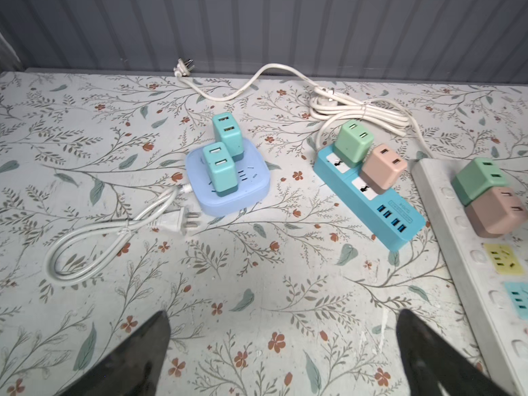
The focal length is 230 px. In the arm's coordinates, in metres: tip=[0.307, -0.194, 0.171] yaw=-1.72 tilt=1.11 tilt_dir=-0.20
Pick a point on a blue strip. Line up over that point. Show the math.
Blue strip: at (379, 207)
Spot straight below the gripper: (266, 354)
Error right in the picture: about 0.137 m
Error up in the picture: about 0.140 m
Picture right, in the arm's axes = (cos(yaw), sin(yaw)) = (cos(-1.72), sin(-1.72)) = (-0.149, -0.989)
Picture up, in the arm's axes = (-sin(yaw), cos(yaw)) = (0.989, -0.149)
Move = error right * picture right + error up * picture up = 0.137 * (-0.149, -0.989) + 0.140 * (0.989, -0.149) = (0.118, -0.156) m
New position = tip + move = (0.307, -0.194) + (0.118, -0.156) = (0.425, -0.350) m
Length of the move = sqrt(0.118^2 + (-0.156)^2) = 0.196 m
Lined up before moving (within 0.02 m)? 0.196 >= 0.02, so no
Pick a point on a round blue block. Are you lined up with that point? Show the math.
Round blue block: at (238, 197)
Spot straight below the gripper: (266, 354)
Error right in the picture: about -0.038 m
Error up in the picture: about 0.148 m
Picture right, in the arm's axes = (cos(yaw), sin(yaw)) = (cos(-1.72), sin(-1.72)) = (-0.149, -0.989)
Picture up, in the arm's axes = (-sin(yaw), cos(yaw)) = (0.989, -0.149)
Move = error right * picture right + error up * picture up = -0.038 * (-0.149, -0.989) + 0.148 * (0.989, -0.149) = (0.152, 0.016) m
New position = tip + move = (0.307, -0.194) + (0.152, 0.016) = (0.459, -0.178) m
Length of the move = sqrt(0.152^2 + 0.016^2) = 0.153 m
Lined up (within 0.02 m)? 0.153 >= 0.02, so no
